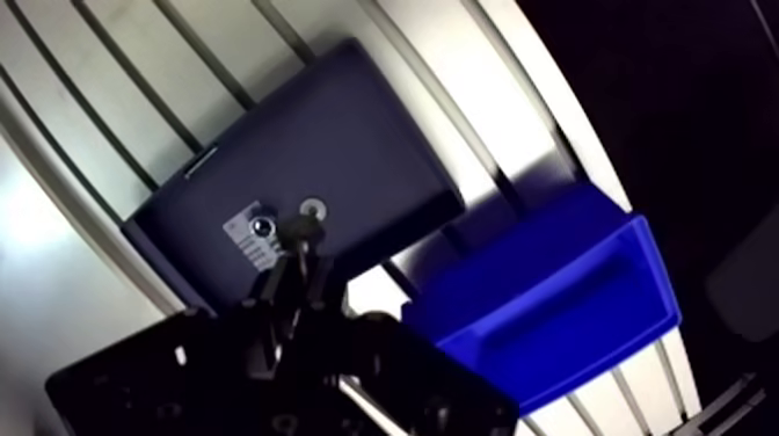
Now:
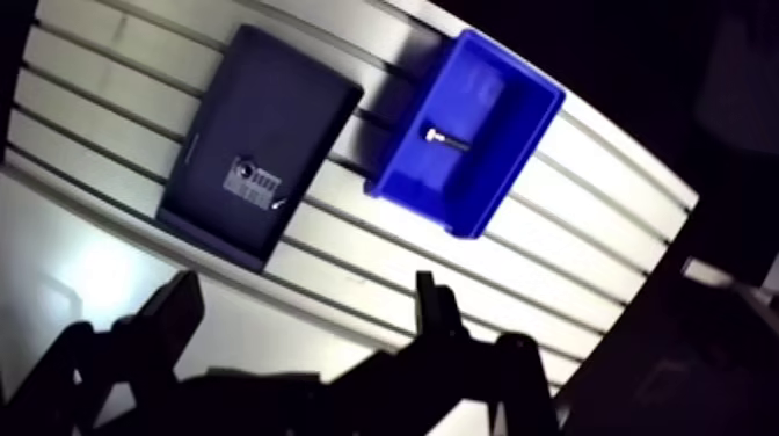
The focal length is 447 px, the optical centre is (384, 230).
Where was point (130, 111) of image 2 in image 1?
[138, 69]
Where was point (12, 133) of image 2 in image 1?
out of view
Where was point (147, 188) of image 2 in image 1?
[123, 178]
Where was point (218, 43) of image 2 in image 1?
[295, 36]
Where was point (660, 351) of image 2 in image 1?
out of view
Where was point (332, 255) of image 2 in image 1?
hidden
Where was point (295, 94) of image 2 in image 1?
[370, 160]
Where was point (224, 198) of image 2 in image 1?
[217, 240]
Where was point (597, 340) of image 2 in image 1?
out of view
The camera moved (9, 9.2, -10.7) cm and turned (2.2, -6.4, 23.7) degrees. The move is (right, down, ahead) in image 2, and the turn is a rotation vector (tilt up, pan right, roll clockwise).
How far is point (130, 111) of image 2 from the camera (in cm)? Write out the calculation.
Same point in image 1: (138, 69)
Lens distortion: too large to triangulate
Depth by eye ≈ 39.2 cm
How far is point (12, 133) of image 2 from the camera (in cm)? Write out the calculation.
Same point in image 1: out of view, so can't triangulate
Depth by eye ≈ 37.9 cm
